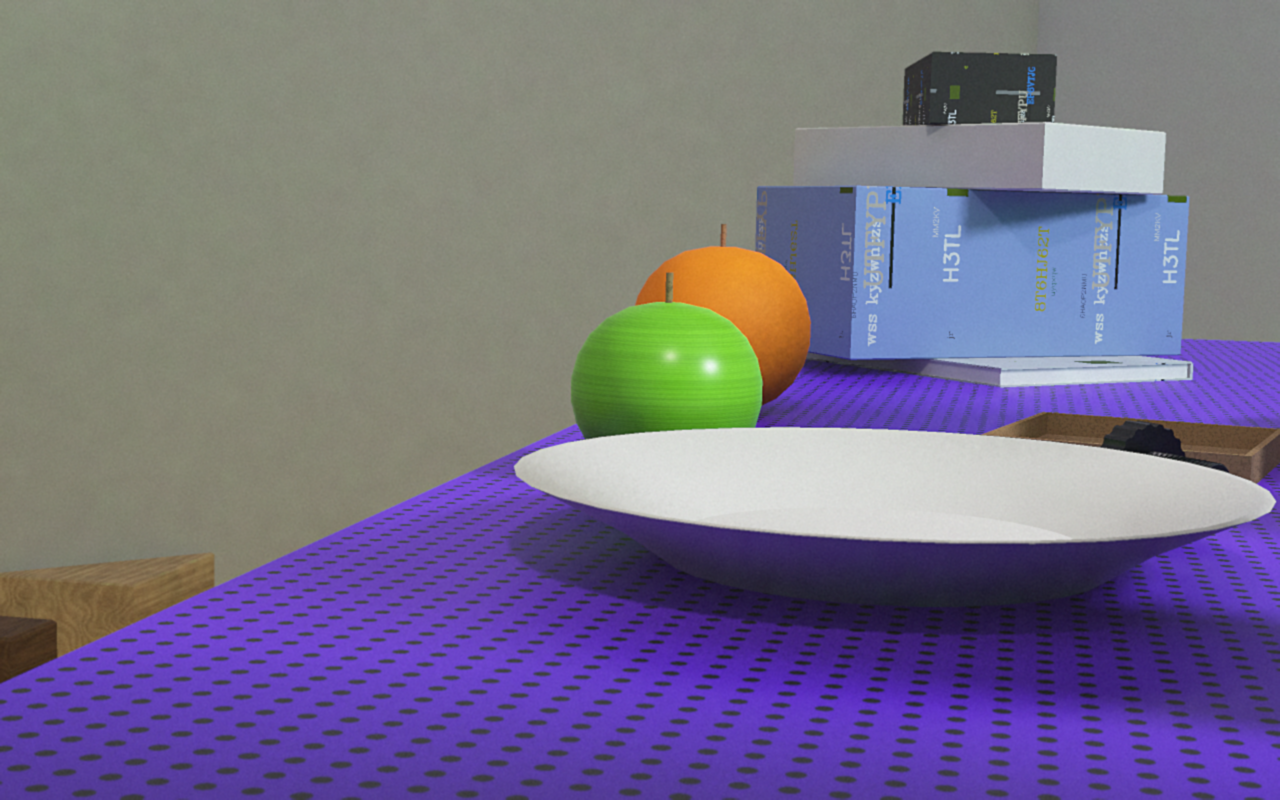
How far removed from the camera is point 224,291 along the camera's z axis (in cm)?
363.0

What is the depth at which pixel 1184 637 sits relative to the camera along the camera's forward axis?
0.390 m

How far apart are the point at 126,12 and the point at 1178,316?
2821 mm

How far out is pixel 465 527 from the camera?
0.503 meters

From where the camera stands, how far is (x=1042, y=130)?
0.960 meters

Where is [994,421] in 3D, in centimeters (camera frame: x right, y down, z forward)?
(15.8, 1.0, 79.4)

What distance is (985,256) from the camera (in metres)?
1.008

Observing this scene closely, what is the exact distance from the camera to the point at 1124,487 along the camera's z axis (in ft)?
1.655

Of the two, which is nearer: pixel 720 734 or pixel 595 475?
pixel 720 734

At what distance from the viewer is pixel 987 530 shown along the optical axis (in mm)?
495

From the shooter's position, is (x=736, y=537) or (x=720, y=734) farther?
(x=736, y=537)

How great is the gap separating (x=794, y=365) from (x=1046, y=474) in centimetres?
26.3

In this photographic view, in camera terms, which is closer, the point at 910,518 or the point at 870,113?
the point at 910,518

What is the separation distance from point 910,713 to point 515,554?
0.535ft

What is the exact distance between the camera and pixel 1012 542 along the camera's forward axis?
1.231ft

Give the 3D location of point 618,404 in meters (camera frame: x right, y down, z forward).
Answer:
(-0.007, 0.001, 0.573)

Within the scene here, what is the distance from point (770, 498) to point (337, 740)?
0.245 metres

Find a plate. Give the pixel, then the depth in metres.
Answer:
(892, 504), 0.529 metres
